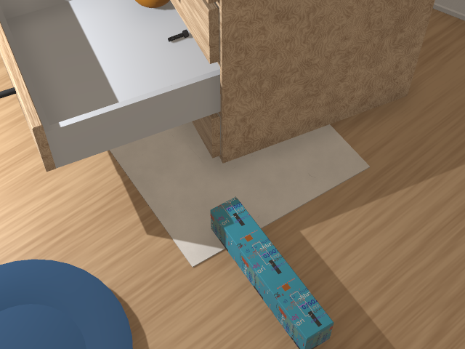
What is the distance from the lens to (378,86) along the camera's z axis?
103.1 cm

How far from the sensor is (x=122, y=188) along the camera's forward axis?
3.232 ft

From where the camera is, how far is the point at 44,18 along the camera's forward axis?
1.033 m

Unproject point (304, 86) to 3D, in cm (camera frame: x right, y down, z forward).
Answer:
(9.2, -11.4, 95.6)

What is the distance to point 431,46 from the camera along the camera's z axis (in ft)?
3.765

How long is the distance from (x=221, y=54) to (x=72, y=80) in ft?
0.760

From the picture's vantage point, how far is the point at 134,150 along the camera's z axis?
40.17 inches

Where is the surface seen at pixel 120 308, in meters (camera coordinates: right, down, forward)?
(-0.130, 0.156, 0.864)

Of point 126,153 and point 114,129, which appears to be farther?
point 126,153

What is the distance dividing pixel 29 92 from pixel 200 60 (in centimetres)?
23.6

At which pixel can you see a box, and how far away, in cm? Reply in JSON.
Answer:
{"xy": [271, 275], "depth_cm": 85.6}

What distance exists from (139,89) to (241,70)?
0.152m

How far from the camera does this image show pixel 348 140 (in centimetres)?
103.5

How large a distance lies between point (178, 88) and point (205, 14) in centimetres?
10.2

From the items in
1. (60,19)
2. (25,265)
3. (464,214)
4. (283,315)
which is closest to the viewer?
(283,315)

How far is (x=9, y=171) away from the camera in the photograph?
1.001 metres

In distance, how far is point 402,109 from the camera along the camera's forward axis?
42.14 inches

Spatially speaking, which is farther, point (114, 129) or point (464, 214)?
point (464, 214)
